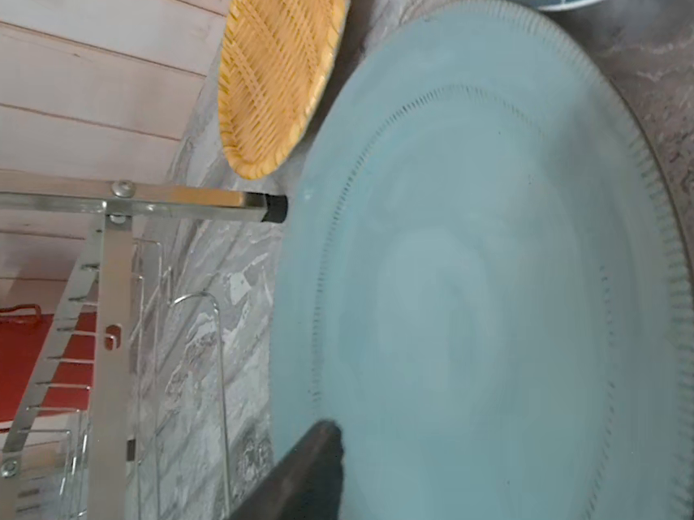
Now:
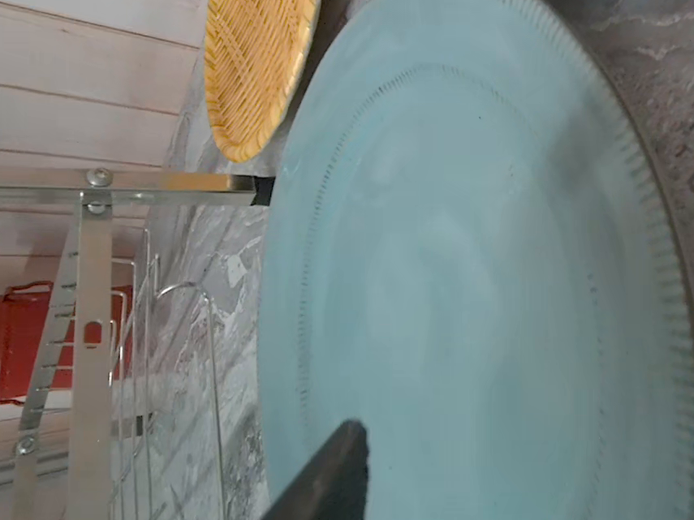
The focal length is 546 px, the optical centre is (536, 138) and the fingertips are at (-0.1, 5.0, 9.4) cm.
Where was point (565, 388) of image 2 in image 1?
[574, 365]
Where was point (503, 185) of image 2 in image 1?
[520, 192]
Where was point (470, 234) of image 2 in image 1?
[485, 238]
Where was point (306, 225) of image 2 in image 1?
[323, 235]
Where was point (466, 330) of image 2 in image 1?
[480, 322]
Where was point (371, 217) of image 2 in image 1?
[388, 226]
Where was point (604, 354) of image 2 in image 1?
[609, 329]
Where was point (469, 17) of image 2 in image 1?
[491, 43]
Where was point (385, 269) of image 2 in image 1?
[402, 272]
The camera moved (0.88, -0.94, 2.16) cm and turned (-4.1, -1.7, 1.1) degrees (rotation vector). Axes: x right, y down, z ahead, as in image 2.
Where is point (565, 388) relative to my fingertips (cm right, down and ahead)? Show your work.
Match in image 1: (574, 365)
Lens distortion: small
With the camera's turn undone = (574, 365) rotated by (4.1, 1.7, -1.1) degrees = (593, 320)
Shift in y = 320 - 388 = -68 px
Pixels from centre = 320 - 138 = 182 px
Depth = (focal length * move down - pixels from centre * move ahead) / shift = (546 * (-0.94) - 182 * 2.16) / (-68) = (-513.24 - 393.12) / (-68) = -906.36 / (-68) = 13.3 cm
Right of the camera ~ 0.7 cm
Down from the camera ~ 5.7 cm
Offset = (right, down, depth) - fingertips = (0.7, 5.7, 13.3) - (-0.1, 5.0, 9.4) = (0.8, 0.7, 3.9) cm
Between the fingers? no
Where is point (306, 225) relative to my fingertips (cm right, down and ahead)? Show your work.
Match in image 1: (323, 235)
Lens distortion: small
With the camera's turn undone = (323, 235) rotated by (4.1, 1.7, -1.1) degrees = (345, 198)
Shift in x = 345 - 306 = 39 px
Pixels from centre = 345 - 536 = -191 px
Depth = (focal length * move right - pixels from centre * move ahead) / shift = (546 * 0.88 - (-191) * 2.16) / 39 = (480.48 - (-412.56)) / 39 = 893.04 / 39 = 22.9 cm
Right of the camera ~ -9.6 cm
Down from the camera ~ 3.4 cm
Offset = (right, down, depth) - fingertips = (-9.6, 3.4, 22.9) - (-0.1, 5.0, 9.4) = (-9.5, -1.6, 13.5) cm
Between the fingers? no
